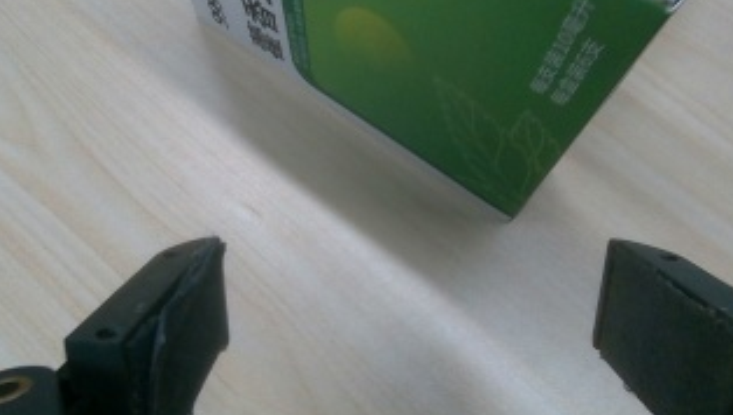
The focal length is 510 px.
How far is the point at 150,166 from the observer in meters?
0.171

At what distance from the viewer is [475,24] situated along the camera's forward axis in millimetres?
112

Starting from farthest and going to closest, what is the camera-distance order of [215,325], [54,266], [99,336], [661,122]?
1. [661,122]
2. [54,266]
3. [215,325]
4. [99,336]

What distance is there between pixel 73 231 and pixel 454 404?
13.0cm

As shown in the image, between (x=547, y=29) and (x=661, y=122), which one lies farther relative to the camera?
(x=661, y=122)

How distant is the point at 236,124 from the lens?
17.9cm

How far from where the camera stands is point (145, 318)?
0.068m

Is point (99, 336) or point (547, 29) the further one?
point (547, 29)

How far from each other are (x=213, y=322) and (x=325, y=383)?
0.215 ft

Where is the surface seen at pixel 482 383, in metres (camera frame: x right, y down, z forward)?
(0.034, 0.052, 0.148)

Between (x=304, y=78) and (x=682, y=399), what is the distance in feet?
0.490

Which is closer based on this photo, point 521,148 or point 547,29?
point 547,29

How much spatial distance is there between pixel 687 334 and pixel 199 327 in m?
0.076

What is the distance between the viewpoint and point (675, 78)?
0.195m

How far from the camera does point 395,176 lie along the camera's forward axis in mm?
173

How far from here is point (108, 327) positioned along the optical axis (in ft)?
0.212

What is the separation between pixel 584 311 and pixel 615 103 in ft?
0.265

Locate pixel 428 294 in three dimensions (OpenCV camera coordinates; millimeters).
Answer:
(19, 28, 158)

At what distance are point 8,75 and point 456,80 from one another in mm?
161

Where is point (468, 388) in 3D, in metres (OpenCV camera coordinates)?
(0.030, 0.054, 0.147)

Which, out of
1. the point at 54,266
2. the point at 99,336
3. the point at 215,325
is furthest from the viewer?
the point at 54,266

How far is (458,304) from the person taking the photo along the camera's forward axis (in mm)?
157

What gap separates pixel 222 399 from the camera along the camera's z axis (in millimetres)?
144
